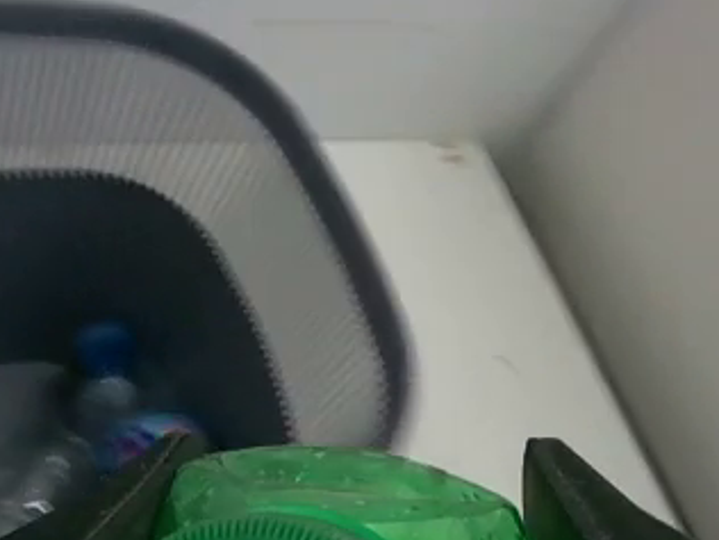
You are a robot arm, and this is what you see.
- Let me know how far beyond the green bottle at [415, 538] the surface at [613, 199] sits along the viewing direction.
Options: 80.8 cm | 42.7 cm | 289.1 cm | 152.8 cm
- 80.8 cm
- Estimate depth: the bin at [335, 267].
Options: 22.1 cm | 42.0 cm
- 42.0 cm
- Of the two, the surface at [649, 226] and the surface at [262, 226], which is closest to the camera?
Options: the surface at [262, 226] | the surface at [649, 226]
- the surface at [262, 226]
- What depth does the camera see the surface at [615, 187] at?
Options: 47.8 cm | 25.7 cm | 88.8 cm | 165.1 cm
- 88.8 cm
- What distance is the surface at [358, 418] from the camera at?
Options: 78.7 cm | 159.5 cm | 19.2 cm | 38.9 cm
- 38.9 cm
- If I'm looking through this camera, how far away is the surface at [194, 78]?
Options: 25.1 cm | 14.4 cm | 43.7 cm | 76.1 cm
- 43.7 cm
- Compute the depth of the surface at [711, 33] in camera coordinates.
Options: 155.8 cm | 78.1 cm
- 78.1 cm
